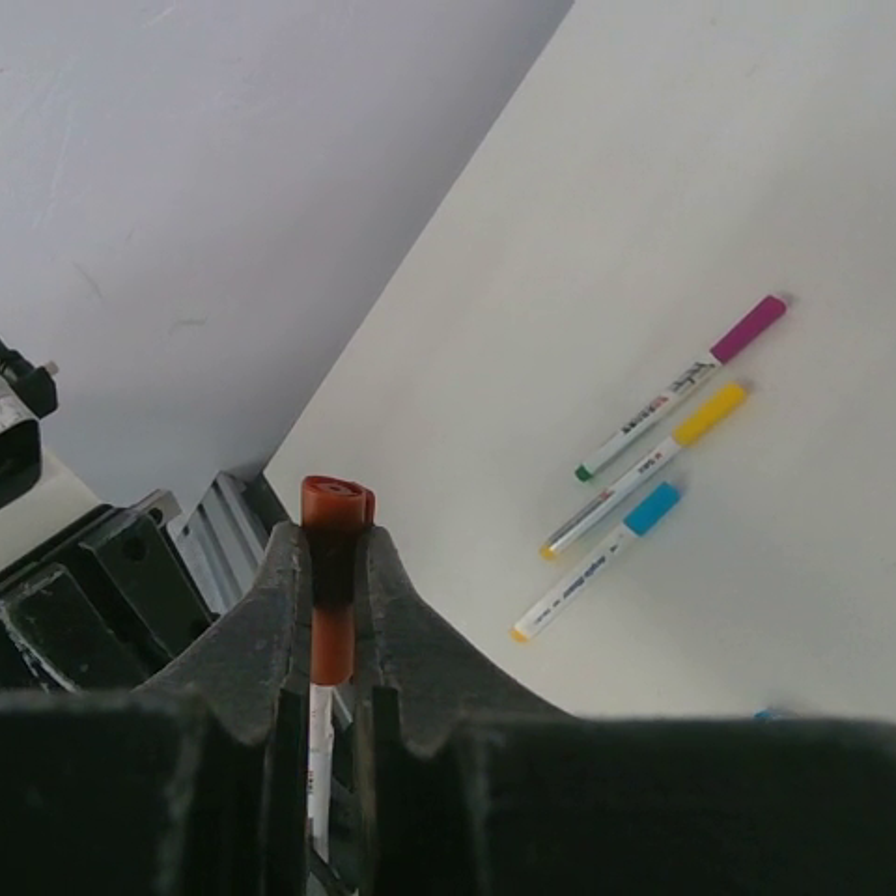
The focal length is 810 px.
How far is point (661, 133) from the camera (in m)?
0.54
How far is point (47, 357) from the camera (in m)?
0.73
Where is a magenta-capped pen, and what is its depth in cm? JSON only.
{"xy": [749, 327], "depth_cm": 42.2}
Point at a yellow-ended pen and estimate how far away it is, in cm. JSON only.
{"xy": [727, 400], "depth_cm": 41.7}
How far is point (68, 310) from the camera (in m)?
0.72
